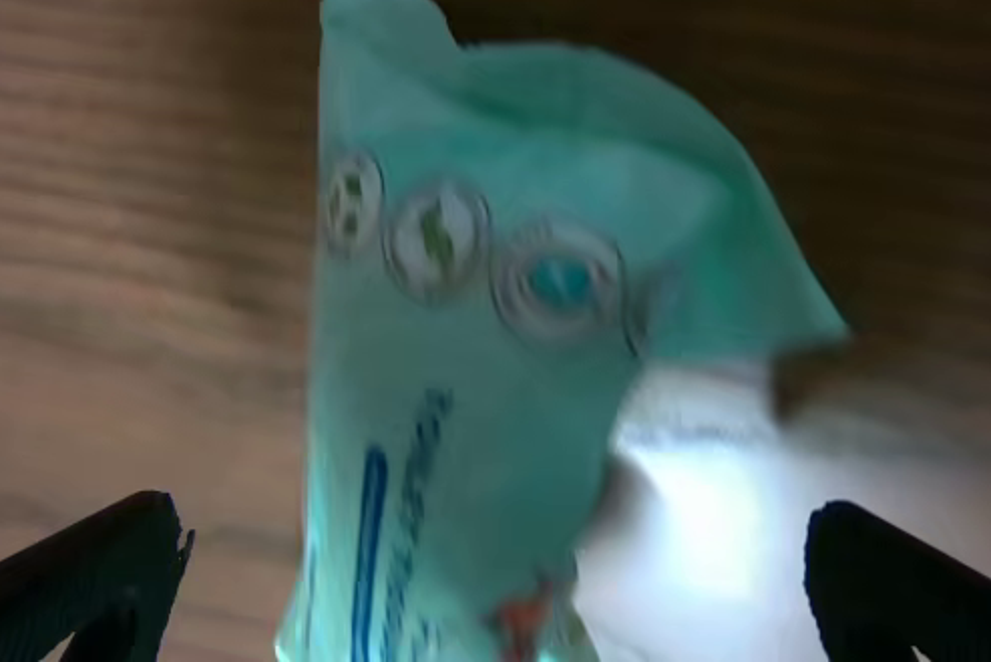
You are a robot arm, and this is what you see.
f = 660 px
(1) In the gripper frame, how far must I translate up or down so I'm aligned with the pale mint-green pouch located at column 489, row 341?
[a] down by 3.7 centimetres
[b] up by 3.7 centimetres
Solution: [b]
